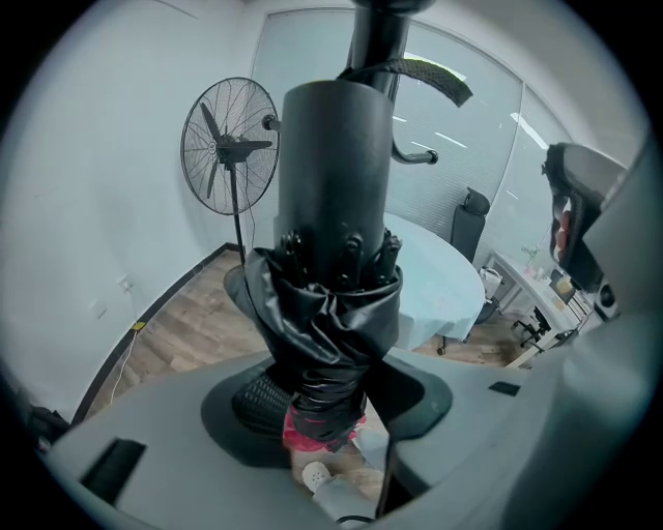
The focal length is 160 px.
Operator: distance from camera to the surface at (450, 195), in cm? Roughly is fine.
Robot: Approximately 100 centimeters.
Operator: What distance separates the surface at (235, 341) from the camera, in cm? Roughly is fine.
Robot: Approximately 90 centimeters.
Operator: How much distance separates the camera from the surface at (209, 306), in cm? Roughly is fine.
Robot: Approximately 104 centimeters.
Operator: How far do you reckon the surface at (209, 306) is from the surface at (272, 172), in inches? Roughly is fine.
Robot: Approximately 44 inches.
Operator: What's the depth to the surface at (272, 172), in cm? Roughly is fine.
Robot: Approximately 66 centimeters.
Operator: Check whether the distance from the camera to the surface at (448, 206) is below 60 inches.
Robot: Yes.
